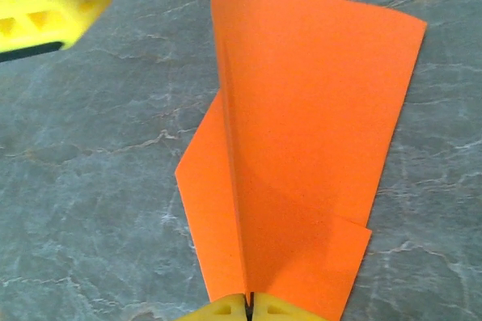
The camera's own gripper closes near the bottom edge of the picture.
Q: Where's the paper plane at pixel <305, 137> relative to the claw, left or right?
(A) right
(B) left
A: (A) right
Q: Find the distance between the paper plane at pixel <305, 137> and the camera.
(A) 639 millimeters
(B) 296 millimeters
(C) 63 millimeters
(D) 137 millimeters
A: (D) 137 millimeters
